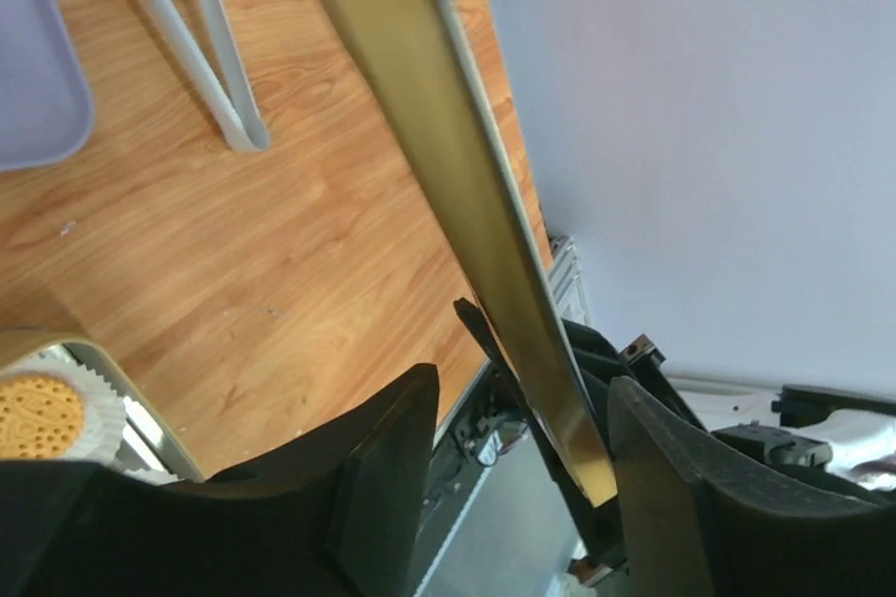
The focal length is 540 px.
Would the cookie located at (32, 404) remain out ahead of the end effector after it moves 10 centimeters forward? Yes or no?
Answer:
no
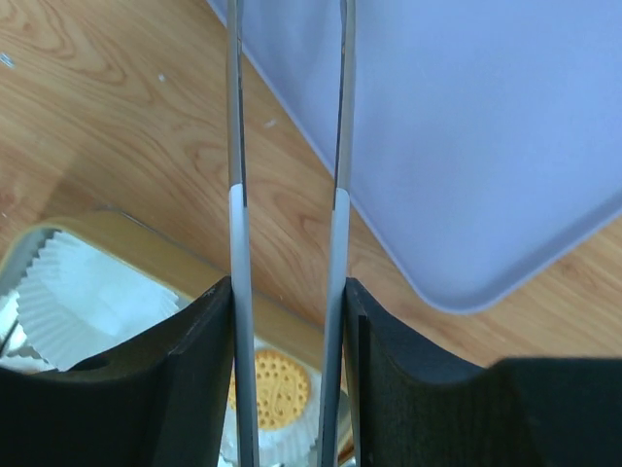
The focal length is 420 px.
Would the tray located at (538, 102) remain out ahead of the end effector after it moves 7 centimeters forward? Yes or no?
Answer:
yes
